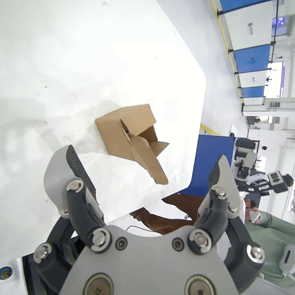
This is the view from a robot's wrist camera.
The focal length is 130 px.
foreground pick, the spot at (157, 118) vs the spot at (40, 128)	the spot at (40, 128)
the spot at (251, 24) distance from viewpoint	271.9 cm
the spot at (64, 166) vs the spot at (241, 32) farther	the spot at (241, 32)
